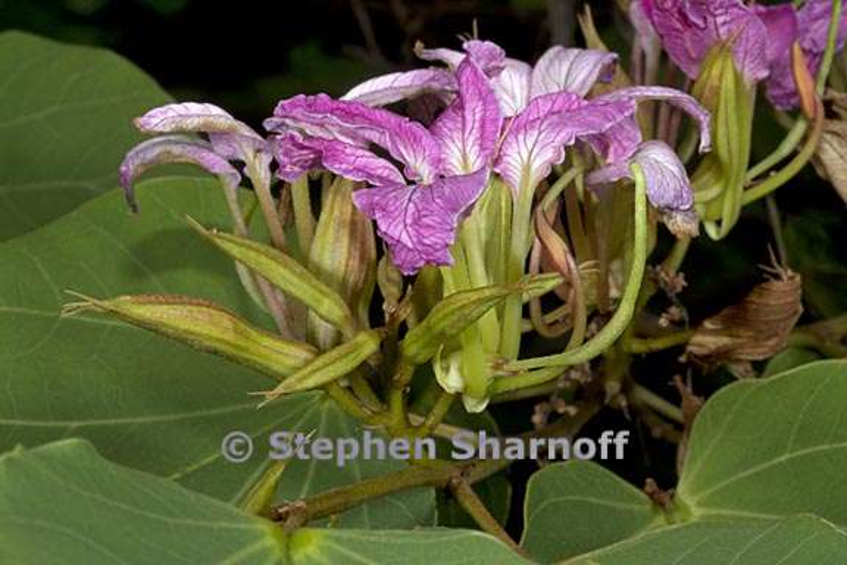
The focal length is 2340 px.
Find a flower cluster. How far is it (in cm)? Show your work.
Position in the image: (440, 137)
Edge pixels: (127, 159), (705, 128)
Apparent size = sqrt((705 - 127)^2 + (159 - 128)^2) = 579 px
True size: about 11.2 cm
Distance = focal length * true size / apparent size = 2340 * 11.2 / 579 = 45.3 cm
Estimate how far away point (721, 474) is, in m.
0.50
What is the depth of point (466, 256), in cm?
45.5
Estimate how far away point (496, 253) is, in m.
0.46
